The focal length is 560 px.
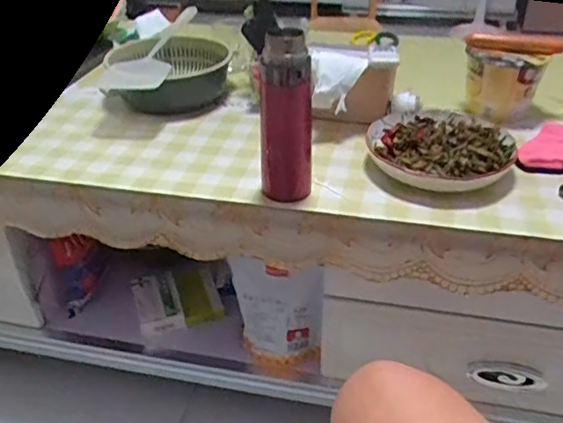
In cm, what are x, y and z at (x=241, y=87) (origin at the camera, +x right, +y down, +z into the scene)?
(-8.0, -24.6, 111.6)

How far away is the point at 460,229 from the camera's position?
72.5 centimetres

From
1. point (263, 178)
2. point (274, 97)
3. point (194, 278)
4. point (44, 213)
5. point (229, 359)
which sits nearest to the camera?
point (274, 97)

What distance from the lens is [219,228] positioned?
793mm

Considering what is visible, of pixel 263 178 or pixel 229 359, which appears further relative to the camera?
pixel 229 359

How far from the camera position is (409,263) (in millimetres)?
760

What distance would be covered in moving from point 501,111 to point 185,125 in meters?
0.607

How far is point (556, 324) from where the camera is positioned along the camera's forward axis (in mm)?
795

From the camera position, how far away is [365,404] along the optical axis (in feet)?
1.647

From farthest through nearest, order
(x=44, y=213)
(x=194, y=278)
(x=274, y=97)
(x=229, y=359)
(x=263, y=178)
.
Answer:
(x=194, y=278) → (x=229, y=359) → (x=44, y=213) → (x=263, y=178) → (x=274, y=97)

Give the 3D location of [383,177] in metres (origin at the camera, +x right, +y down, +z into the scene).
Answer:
(0.147, -0.049, 0.806)

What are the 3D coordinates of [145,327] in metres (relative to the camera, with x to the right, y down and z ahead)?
(-0.253, 0.215, 1.043)

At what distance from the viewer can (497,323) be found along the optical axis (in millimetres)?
824

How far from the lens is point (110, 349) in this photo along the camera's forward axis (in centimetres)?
106.4

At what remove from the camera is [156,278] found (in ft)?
3.778

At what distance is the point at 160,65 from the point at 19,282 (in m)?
0.461

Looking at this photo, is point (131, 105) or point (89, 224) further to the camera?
point (131, 105)

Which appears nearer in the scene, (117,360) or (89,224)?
(89,224)

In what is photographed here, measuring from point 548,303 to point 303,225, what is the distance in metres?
0.342

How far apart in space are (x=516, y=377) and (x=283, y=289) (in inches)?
14.91

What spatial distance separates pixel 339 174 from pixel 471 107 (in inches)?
13.58

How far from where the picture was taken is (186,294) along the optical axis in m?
1.110

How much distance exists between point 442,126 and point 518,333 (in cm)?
33.7
